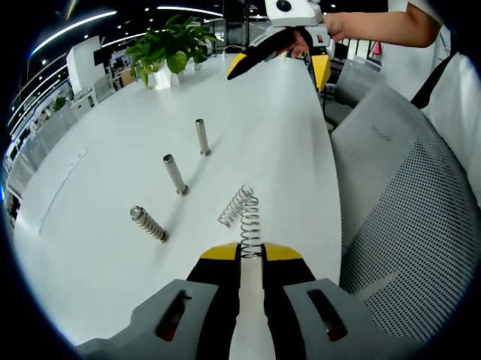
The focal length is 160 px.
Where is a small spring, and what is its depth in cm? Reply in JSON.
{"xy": [251, 211], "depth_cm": 17.7}
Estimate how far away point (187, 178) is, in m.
0.208
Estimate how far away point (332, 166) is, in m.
0.230
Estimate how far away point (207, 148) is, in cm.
23.3
